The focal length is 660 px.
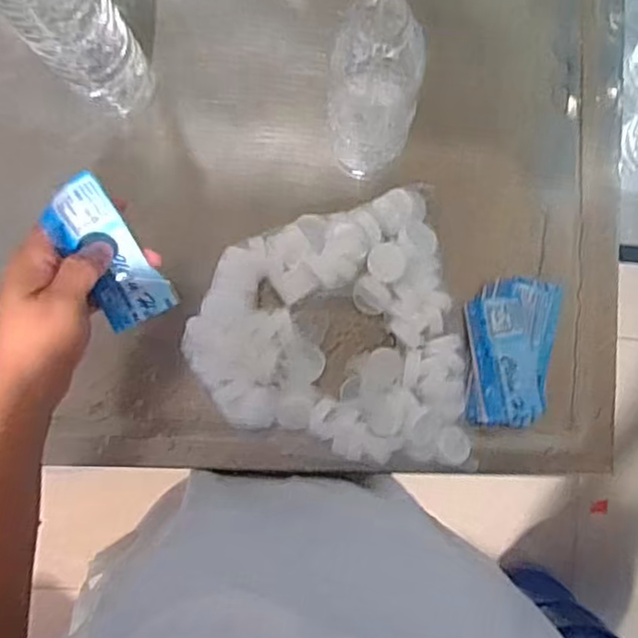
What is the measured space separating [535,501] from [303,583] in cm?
119.6

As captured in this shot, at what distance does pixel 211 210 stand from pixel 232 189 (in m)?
0.024

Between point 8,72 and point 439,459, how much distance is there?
512mm

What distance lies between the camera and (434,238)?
1.717 feet

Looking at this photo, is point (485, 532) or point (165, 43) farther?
point (485, 532)

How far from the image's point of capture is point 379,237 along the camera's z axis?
51.7cm

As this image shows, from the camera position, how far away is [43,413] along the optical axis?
0.415m

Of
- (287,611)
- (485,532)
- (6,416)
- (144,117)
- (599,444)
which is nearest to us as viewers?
(287,611)

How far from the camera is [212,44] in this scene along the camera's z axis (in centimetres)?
57.7

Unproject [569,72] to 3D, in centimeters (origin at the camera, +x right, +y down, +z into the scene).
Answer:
(21.9, -21.4, 56.4)

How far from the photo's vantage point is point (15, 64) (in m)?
0.656

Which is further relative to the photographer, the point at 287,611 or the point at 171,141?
the point at 171,141

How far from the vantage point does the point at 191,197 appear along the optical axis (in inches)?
22.16

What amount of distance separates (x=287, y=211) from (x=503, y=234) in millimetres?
184

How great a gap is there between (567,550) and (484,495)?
9.24 inches

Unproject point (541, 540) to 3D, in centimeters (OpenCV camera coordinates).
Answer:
(48.7, 48.6, 136.6)

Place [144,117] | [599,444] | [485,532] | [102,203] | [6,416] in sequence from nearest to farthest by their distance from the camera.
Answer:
[6,416] → [102,203] → [599,444] → [144,117] → [485,532]

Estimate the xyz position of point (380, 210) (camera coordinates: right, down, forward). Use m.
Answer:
(0.051, -0.085, 0.526)

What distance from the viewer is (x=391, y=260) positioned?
0.514m

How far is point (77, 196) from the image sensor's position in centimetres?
42.7

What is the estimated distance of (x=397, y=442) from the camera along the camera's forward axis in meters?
0.506

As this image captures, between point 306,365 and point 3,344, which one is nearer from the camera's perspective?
point 3,344

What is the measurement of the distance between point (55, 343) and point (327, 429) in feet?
0.657
